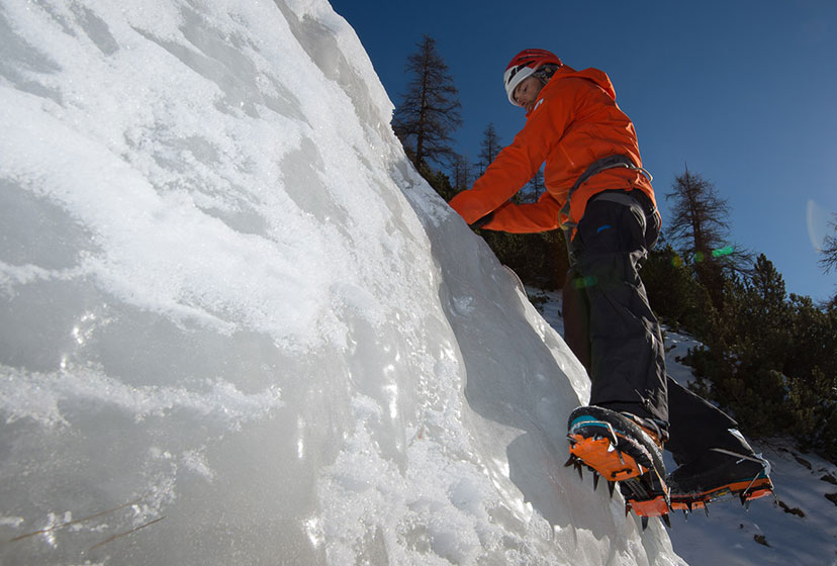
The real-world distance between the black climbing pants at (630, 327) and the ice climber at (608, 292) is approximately 0.12 meters.
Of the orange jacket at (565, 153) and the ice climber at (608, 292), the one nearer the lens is the ice climber.
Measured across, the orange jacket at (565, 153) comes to 0.51 meters.
